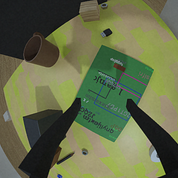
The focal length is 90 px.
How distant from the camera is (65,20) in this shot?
1.553 ft

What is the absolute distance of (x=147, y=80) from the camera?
17.8 cm

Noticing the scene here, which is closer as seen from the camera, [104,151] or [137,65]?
[137,65]

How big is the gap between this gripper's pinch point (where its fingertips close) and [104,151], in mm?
171

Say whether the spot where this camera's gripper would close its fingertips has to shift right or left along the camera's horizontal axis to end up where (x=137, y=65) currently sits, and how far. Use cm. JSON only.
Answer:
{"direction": "right", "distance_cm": 8.4}

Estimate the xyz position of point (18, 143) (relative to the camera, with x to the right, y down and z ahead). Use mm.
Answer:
(-1639, 1208, 1507)

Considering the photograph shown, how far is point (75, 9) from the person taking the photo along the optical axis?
1.360 feet

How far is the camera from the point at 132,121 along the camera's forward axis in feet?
0.65

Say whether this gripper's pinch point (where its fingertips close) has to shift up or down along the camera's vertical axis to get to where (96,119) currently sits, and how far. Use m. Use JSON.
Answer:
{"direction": "down", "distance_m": 0.050}

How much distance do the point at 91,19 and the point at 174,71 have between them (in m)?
0.26

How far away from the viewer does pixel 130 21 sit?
0.19 meters

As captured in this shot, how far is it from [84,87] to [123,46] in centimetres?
13.6

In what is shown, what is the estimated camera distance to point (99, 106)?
8.25 inches

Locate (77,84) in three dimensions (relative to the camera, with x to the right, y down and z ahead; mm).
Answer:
(-28, -12, 234)

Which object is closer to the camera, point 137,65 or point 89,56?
point 137,65

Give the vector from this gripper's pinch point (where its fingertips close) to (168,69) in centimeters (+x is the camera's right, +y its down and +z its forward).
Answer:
(16.9, -6.9, 3.1)

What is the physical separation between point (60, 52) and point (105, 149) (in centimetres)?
29.2

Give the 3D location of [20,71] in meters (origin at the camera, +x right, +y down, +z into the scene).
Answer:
(-0.276, -0.066, 0.306)

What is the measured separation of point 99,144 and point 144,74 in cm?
20.8

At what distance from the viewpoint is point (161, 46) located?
0.562 feet

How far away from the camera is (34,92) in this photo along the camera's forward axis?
279 mm

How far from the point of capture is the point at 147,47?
0.18m

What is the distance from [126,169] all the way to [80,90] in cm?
27.4

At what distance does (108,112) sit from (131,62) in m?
0.12
